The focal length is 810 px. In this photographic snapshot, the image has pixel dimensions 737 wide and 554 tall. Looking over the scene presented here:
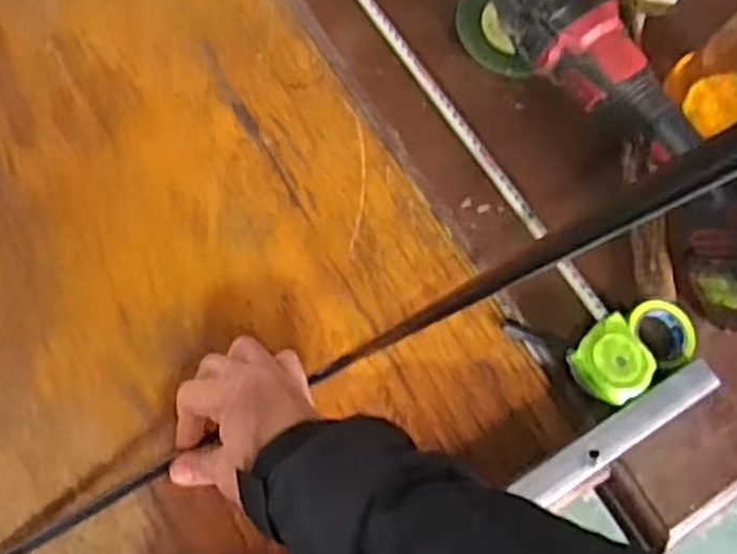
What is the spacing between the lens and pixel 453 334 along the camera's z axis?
2.228ft

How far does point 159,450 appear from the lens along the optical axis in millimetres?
617

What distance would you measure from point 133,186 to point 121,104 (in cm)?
7.7

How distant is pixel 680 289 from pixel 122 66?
52.2 centimetres

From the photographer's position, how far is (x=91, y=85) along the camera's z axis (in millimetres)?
682

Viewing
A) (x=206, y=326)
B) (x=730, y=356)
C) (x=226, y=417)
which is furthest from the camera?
(x=730, y=356)

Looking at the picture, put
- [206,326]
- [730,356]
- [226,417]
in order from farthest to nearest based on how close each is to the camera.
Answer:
[730,356]
[206,326]
[226,417]

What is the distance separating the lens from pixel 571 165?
711 millimetres

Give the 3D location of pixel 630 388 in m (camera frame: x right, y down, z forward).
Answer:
(0.198, 0.085, 0.664)

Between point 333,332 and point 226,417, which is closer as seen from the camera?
point 226,417

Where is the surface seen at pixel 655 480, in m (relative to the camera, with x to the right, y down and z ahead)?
(0.218, 0.156, 0.670)

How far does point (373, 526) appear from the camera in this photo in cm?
47.8

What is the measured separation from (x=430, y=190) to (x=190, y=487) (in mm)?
320

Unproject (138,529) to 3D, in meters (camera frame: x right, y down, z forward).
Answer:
(-0.173, 0.187, 0.597)

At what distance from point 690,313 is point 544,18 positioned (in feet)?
0.908

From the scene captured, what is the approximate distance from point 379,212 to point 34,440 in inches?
13.11

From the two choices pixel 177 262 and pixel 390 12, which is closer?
pixel 177 262

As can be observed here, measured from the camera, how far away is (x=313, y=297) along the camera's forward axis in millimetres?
665

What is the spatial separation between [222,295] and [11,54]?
0.291 meters

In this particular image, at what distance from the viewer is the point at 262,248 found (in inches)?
26.35

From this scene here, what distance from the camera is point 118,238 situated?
654 mm

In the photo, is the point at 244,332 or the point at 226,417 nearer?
the point at 226,417

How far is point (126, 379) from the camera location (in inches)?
24.61
